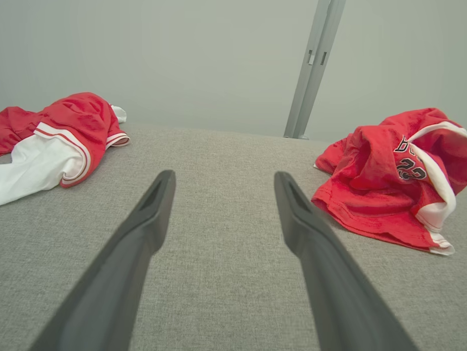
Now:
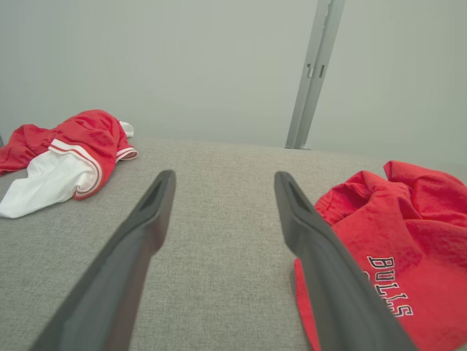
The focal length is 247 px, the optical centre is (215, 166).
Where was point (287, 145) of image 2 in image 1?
[286, 134]
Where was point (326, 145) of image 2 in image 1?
[325, 135]
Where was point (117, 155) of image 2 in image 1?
[108, 141]
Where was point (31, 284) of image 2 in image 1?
[11, 278]
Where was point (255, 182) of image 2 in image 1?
[254, 172]
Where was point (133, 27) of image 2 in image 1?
[127, 6]
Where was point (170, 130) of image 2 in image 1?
[165, 117]
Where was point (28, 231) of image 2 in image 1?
[9, 221]
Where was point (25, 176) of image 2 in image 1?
[9, 161]
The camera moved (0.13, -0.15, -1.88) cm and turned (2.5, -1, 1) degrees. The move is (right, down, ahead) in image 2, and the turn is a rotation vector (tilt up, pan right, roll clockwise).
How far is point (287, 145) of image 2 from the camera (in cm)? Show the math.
Match in image 1: (286, 134)
Lens distortion: small
Without the rotation = (286, 134) rotated by (-2.5, 1, -1) degrees = (290, 143)
Parallax in x = 290 - 287 = 3 px, too small to triangulate
Estimated depth ≈ 82.5 cm
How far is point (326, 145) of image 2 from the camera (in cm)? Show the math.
Match in image 1: (325, 135)
Lens distortion: small
Without the rotation = (325, 135) rotated by (-2.5, 1, -1) degrees = (329, 144)
Parallax in x = 329 - 326 = 3 px, too small to triangulate
Estimated depth ≈ 83.0 cm
